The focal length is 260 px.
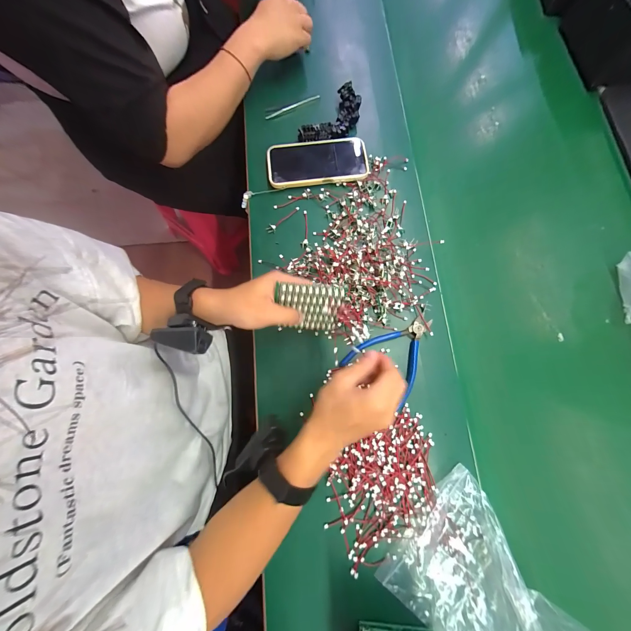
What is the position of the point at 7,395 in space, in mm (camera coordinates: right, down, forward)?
(-212, 55, 182)

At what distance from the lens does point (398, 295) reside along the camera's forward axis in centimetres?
41.2

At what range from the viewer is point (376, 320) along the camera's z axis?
406mm

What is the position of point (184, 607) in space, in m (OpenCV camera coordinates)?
(-0.119, 0.267, 0.242)

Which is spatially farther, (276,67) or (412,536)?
(276,67)

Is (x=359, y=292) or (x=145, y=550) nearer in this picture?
(x=145, y=550)

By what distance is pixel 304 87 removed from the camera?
1.679ft

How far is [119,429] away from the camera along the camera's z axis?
0.865ft

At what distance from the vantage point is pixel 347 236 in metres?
0.427

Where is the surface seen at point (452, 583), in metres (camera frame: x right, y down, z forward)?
(0.167, 0.327, 0.323)

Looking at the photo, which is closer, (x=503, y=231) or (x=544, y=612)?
(x=544, y=612)

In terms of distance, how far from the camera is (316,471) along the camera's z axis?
28.8 centimetres

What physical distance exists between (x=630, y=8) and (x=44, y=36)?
0.934 meters

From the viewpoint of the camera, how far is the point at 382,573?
33.2 cm

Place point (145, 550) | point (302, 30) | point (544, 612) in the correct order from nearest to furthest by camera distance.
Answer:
point (145, 550), point (544, 612), point (302, 30)

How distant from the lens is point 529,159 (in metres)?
0.952

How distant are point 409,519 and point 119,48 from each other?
2.438ft

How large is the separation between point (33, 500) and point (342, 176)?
0.512 meters

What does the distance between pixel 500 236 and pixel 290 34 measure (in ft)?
3.297

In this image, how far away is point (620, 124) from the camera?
1.735 feet

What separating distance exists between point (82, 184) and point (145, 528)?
1942 millimetres

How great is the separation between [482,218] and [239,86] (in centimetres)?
110.9

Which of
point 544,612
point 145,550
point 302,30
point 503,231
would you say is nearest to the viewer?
point 145,550
